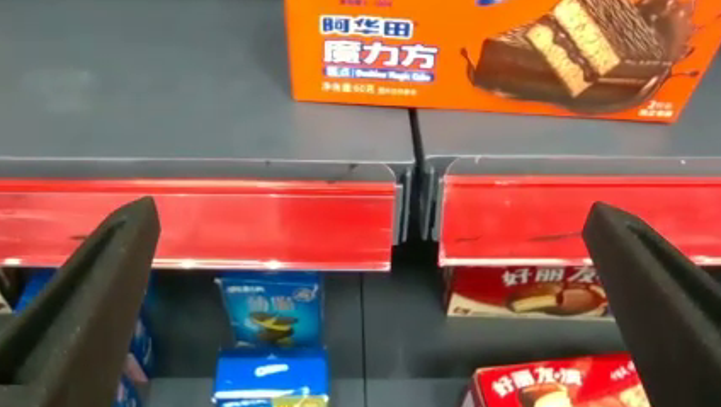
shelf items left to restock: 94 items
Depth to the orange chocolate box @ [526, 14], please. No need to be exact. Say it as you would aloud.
Twenty-three centimetres
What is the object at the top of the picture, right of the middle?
It is an orange snack box with a picture of a chocolate-coated layered cake on it.
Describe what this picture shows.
Two dark grippers reach toward store-style shelves with red front strips, holding a few orange, blue and red snack packages.
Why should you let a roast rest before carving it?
Resting lets the juices settle back into the meat, so less runs out when you cut it.
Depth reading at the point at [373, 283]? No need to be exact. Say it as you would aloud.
Sixty-seven centimetres
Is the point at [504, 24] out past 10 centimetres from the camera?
Yes
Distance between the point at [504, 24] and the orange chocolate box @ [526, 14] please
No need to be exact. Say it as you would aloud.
One centimetre
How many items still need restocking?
94 items
